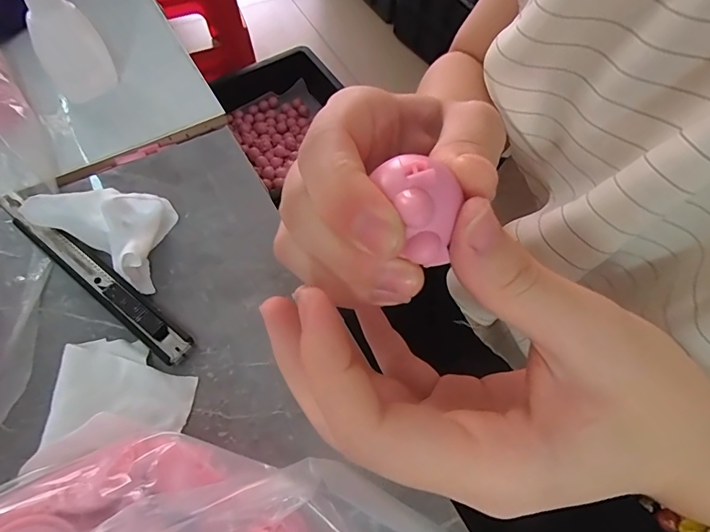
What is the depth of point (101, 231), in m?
0.20
